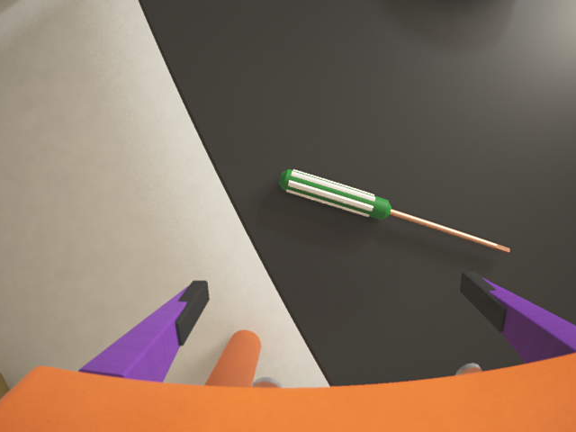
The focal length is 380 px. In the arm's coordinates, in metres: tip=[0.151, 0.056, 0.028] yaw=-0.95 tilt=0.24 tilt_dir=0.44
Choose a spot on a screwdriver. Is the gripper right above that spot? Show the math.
Screwdriver: at (360, 202)
Where the gripper would land: (320, 269)
Gap right in the image ≈ 0.020 m
Gap up in the image ≈ 0.033 m
Image right, in the arm's axes = (cos(yaw), sin(yaw)) = (cos(-0.95), sin(-0.95)) = (0.582, -0.813)
Image up, in the arm's axes = (-sin(yaw), cos(yaw)) = (0.813, 0.582)
Move = gap right × image right + gap up × image up = 0.020 × (0.582, -0.813) + 0.033 × (0.813, 0.582) = (0.038, 0.003) m
New position = tip + move = (0.151, 0.056) + (0.038, 0.003) = (0.189, 0.059) m
Distance to move = √(0.038² + 0.003²) = 0.038 m
Lined up (within 0.02 m)? 0.038 ≥ 0.02, so no
